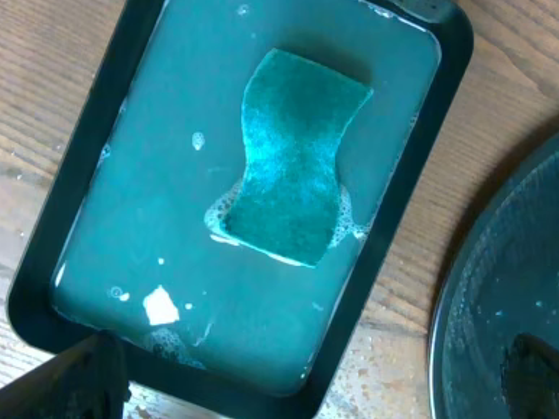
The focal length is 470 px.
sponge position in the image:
(289, 155)
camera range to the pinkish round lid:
Not visible.
